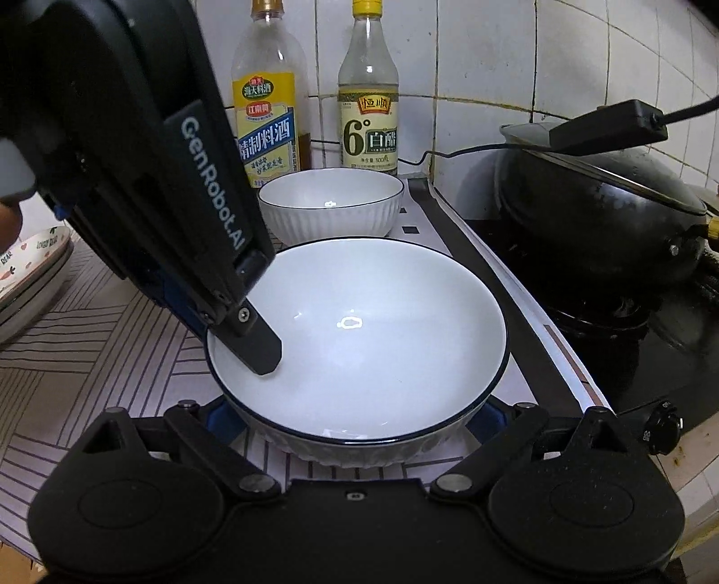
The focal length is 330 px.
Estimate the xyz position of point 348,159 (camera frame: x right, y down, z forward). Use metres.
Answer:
(-0.006, -0.177, 0.369)

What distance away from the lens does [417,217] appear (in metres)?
0.331

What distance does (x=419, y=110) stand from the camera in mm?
375

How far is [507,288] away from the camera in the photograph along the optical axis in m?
0.225

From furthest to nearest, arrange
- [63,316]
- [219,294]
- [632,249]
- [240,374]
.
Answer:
[632,249]
[63,316]
[240,374]
[219,294]

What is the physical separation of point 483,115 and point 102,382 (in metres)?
0.498

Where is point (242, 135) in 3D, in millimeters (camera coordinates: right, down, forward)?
(-126, -197, 331)

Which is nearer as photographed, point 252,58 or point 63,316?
point 63,316

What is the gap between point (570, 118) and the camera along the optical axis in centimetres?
37.5

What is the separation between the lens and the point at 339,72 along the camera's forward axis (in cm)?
35.2

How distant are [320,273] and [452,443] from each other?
0.353 ft

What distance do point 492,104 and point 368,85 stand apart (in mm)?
183

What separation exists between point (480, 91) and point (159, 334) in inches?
17.96

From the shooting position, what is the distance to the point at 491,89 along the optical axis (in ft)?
1.172

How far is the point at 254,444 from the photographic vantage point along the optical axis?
0.408ft

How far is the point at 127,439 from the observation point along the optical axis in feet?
0.215

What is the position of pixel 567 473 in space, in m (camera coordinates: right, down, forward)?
(0.043, 0.033, 0.053)

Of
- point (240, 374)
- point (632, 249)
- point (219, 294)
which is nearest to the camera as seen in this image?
point (219, 294)

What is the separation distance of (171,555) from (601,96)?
25.24 inches

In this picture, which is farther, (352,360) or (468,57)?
(468,57)

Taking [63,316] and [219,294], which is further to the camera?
[63,316]

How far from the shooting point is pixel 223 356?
121 millimetres

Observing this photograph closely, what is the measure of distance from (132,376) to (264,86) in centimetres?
30.8
